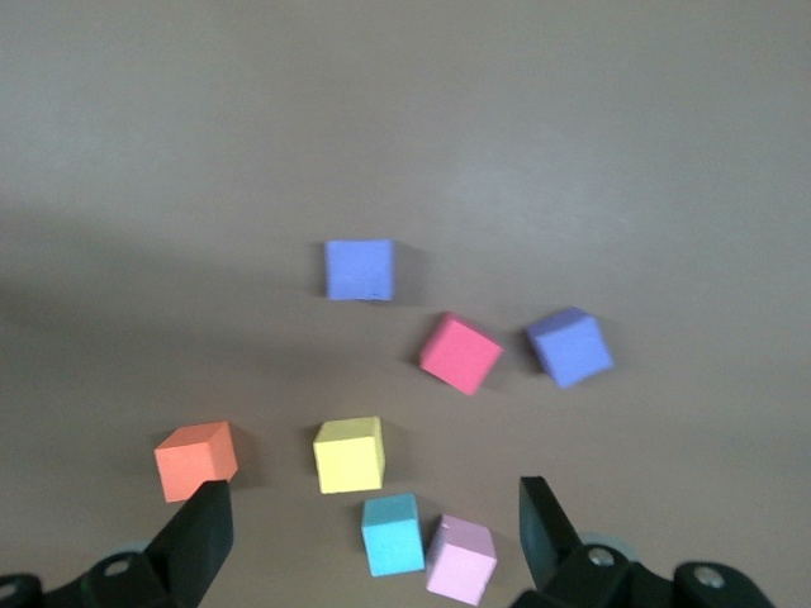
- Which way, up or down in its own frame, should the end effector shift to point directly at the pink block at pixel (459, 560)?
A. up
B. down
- B
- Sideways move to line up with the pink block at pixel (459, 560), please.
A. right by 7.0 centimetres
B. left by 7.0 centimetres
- A
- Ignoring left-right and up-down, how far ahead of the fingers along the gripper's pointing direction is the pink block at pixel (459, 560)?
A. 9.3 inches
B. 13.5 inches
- B
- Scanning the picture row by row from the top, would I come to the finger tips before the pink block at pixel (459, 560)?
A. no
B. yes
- B
